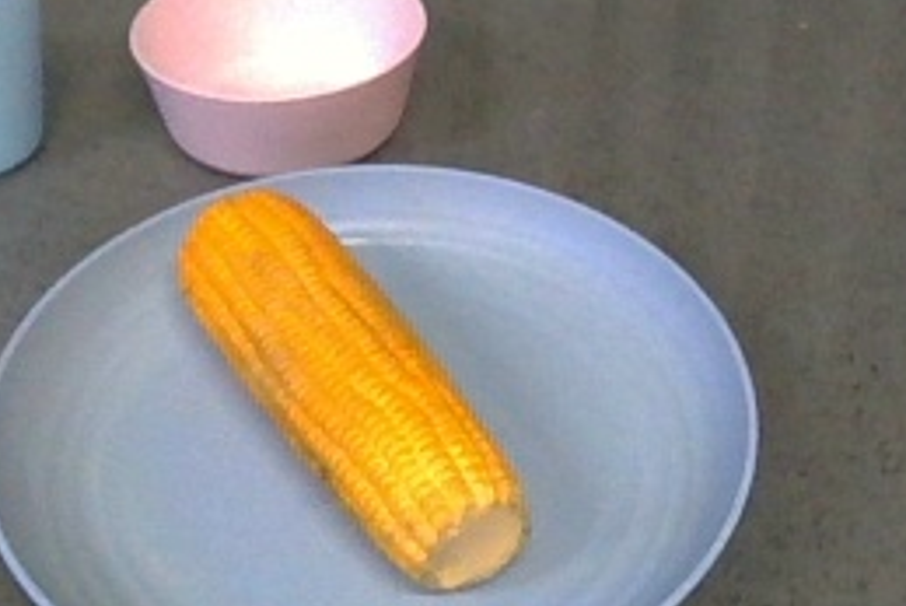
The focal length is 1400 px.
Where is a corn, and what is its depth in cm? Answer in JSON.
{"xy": [285, 299], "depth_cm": 41.0}
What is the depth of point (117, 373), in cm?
43.7
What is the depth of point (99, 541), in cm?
38.4
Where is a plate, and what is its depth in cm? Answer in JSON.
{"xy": [159, 520], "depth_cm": 39.6}
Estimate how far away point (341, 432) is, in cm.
37.6
